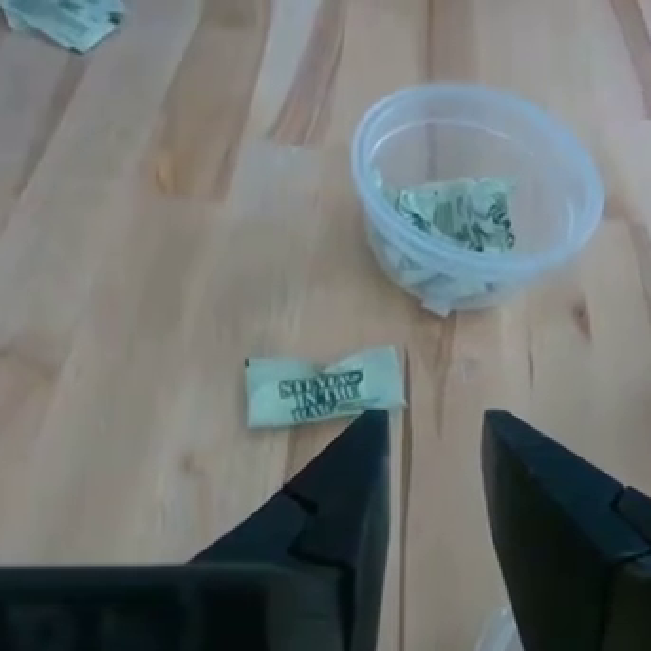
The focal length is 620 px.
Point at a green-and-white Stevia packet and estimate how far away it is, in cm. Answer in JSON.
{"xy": [300, 391], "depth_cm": 23.8}
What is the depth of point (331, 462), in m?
0.083
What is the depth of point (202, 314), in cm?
25.4
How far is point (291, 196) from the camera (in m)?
0.298
